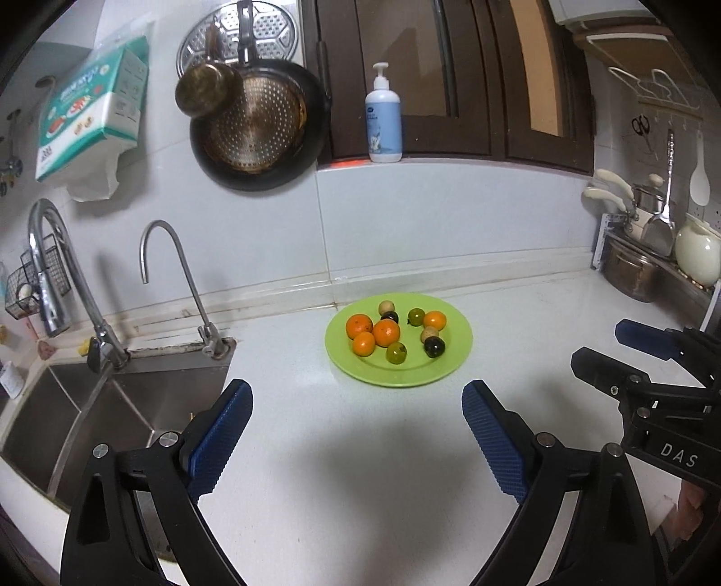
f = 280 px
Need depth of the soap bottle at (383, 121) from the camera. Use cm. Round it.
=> 37 centimeters, roughly.
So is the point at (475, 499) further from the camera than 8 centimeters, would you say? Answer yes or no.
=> Yes.
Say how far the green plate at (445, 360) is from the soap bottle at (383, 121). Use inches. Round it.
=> Looks like 15 inches.
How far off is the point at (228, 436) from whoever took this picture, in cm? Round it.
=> About 8 centimeters from the camera.
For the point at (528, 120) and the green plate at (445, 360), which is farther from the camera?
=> Looks like the point at (528, 120).
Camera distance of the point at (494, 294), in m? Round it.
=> Somewhere near 0.50 meters.
